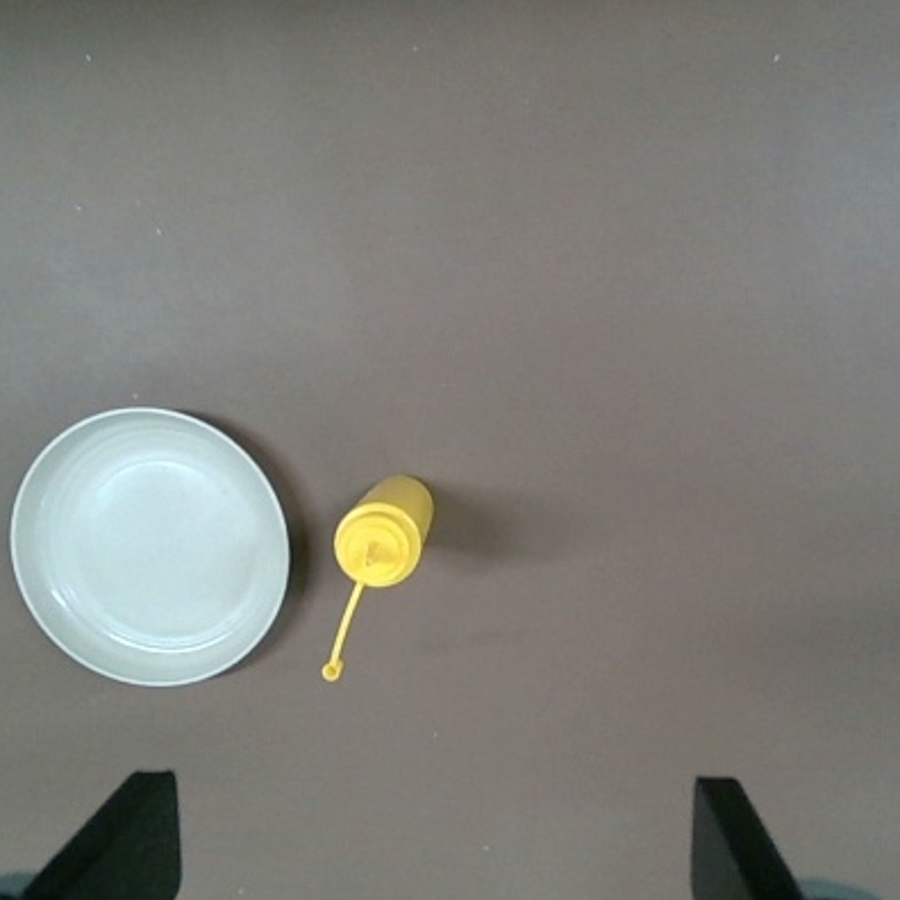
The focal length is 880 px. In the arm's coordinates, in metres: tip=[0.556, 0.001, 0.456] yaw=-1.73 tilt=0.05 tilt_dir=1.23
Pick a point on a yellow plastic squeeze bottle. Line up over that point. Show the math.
Yellow plastic squeeze bottle: pixel (382, 535)
Spot straight below the gripper: (510, 491)
Gap right in the image ≈ -0.065 m
Gap up in the image ≈ -0.004 m
Image right, in the arm's axes = (cos(yaw), sin(yaw)) = (cos(-1.73), sin(-1.73)) = (-0.159, -0.987)
Image up, in the arm's axes = (-sin(yaw), cos(yaw)) = (0.987, -0.159)
Move = gap right * image right + gap up * image up = -0.065 * (-0.159, -0.987) + (-0.004) * (0.987, -0.159) = (0.006, 0.065) m
Goal = tip + move = (0.556, 0.001) + (0.006, 0.065) = (0.562, 0.066) m
Distance to move = sqrt(0.006^2 + 0.065^2) = 0.065 m
Lined up before the move (within 0.02 m)? 0.065 >= 0.02, so no
